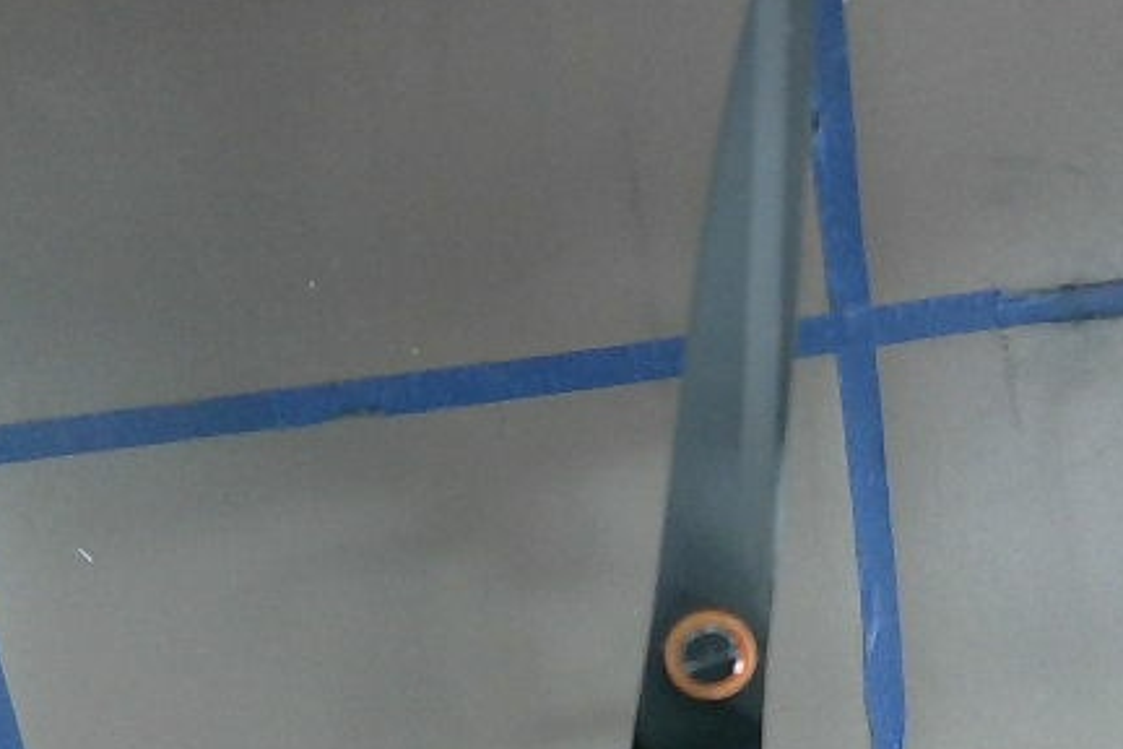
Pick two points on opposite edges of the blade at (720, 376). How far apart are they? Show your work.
Actual size: about 1.2 cm
Edges: (685, 374), (786, 382)
Size in the image = sqrt((786 - 685)^2 + (382 - 374)^2) = 101 px
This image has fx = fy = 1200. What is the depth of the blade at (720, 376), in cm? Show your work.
Distance from the camera = focal length * actual size / size in the image = 1200 * 1.2 / 101 = 14.3 cm
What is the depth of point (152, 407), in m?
0.30
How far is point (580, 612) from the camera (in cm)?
31.4
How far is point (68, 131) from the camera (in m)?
0.29
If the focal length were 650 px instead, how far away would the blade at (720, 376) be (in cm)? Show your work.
Distance from the camera = focal length * actual size / size in the image = 650 * 1.2 / 101 = 7.7 cm
